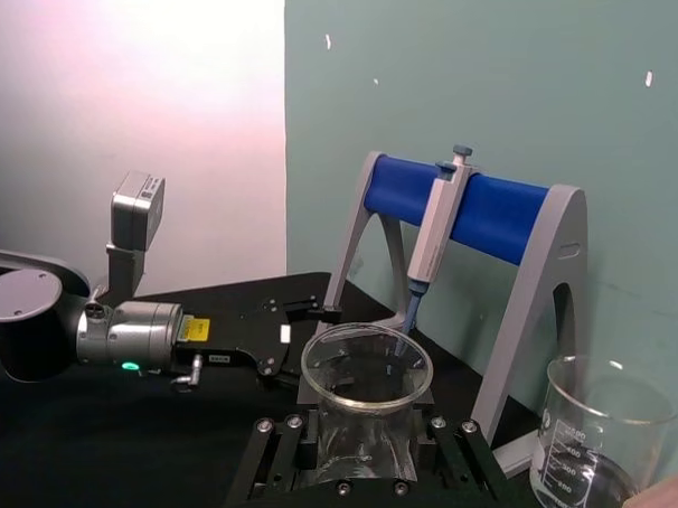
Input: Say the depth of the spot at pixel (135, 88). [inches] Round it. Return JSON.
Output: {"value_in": 36}
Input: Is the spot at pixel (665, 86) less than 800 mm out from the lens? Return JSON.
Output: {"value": true}
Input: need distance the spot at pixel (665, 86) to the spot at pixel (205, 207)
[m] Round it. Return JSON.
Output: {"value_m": 0.93}
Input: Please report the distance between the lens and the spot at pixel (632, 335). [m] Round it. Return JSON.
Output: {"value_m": 0.40}
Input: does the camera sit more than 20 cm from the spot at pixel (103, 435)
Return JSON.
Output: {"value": true}
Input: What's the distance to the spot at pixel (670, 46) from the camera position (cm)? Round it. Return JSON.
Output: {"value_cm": 34}
